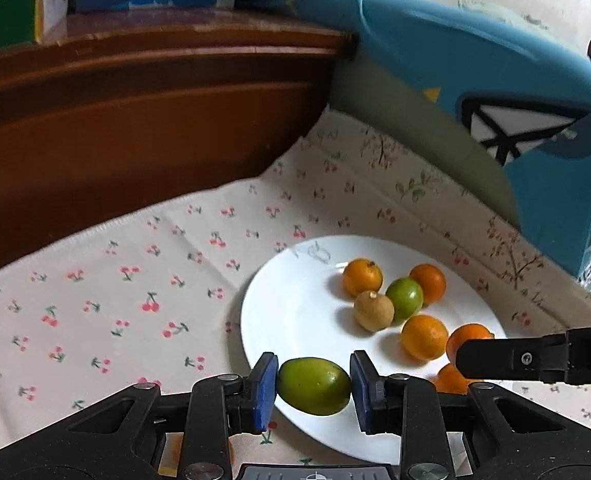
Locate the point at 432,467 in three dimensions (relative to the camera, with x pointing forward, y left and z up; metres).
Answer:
(0.058, -0.025, -0.041)

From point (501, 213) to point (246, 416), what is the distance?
0.275 metres

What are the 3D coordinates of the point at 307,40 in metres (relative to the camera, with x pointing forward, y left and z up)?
(0.340, -0.009, 0.196)

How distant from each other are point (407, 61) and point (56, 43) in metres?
0.302

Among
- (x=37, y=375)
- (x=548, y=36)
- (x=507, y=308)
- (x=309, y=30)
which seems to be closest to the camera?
(x=37, y=375)

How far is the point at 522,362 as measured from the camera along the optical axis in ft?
0.430

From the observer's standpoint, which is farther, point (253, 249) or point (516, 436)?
point (253, 249)

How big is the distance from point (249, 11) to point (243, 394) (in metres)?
0.472

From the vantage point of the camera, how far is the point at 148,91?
299 mm

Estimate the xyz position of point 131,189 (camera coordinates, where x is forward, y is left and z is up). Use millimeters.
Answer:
(348, 159, 51)

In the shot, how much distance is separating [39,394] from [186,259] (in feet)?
0.515

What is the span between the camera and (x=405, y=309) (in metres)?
0.270

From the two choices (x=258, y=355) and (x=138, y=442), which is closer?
(x=138, y=442)

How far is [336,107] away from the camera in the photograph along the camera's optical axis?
42.0cm

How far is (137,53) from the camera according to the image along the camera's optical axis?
25.9 cm

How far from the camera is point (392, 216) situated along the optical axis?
0.353 metres

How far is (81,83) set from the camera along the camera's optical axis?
0.257m

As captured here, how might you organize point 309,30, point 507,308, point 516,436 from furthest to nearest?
point 309,30 → point 507,308 → point 516,436

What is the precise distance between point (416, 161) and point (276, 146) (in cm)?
16.1

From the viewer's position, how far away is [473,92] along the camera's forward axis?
282 mm

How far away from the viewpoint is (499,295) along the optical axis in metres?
0.298

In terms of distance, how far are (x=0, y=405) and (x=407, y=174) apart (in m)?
0.373

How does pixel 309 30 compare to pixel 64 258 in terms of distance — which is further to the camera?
pixel 309 30
